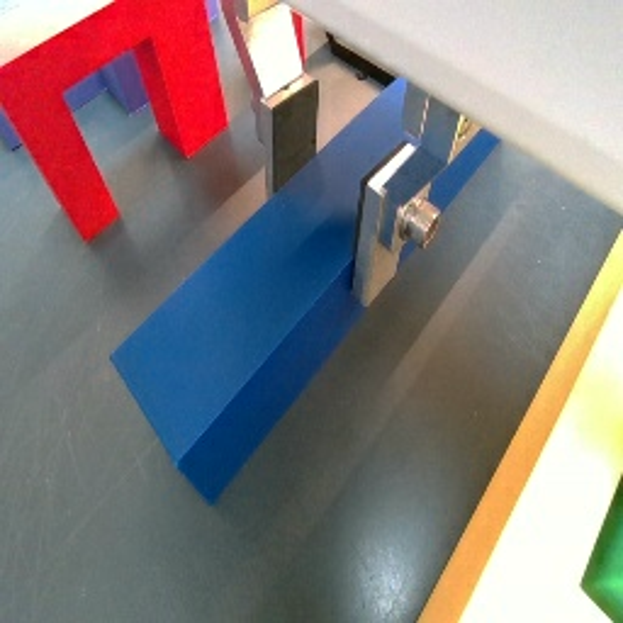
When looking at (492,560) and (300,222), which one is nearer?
(492,560)

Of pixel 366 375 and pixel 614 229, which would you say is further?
pixel 614 229

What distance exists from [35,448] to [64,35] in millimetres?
120

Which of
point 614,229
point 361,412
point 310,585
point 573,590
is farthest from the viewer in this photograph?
point 614,229

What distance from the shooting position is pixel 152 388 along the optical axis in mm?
125

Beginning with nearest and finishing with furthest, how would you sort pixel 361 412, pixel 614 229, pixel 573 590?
1. pixel 573 590
2. pixel 361 412
3. pixel 614 229

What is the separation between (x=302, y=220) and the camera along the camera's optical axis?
0.499 feet

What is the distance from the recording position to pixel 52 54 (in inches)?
5.72

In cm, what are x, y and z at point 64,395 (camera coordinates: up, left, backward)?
(-2.5, 9.8, -15.4)

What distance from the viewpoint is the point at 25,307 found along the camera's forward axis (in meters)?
0.17

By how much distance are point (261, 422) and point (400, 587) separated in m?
0.06

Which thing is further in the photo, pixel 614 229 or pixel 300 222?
pixel 614 229

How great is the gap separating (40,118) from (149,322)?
82 mm

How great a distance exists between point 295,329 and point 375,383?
0.04 meters

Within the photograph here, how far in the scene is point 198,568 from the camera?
0.12m

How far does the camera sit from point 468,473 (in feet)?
0.43

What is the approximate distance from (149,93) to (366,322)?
5.93 inches

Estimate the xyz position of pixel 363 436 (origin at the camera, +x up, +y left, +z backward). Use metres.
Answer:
(-0.034, -0.022, -0.140)

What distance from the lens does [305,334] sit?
142 millimetres

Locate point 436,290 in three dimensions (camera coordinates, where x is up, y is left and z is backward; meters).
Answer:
(0.008, -0.058, -0.165)

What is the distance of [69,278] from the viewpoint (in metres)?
0.18

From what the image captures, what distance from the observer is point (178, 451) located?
0.12 m

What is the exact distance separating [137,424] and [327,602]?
0.09 metres
